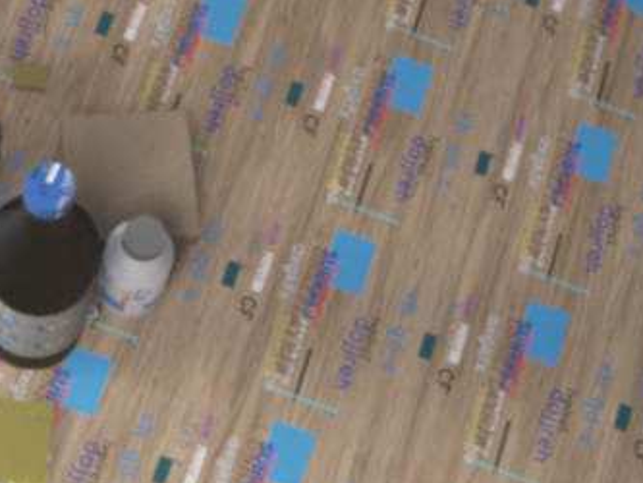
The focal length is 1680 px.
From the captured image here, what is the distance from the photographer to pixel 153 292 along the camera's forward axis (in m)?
1.227

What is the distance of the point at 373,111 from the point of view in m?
1.373

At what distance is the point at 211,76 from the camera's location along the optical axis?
53.31 inches

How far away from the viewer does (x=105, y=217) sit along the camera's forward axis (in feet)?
4.176

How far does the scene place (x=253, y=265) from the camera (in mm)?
1311

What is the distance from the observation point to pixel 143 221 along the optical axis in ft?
3.845

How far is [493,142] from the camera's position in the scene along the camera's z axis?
4.543ft
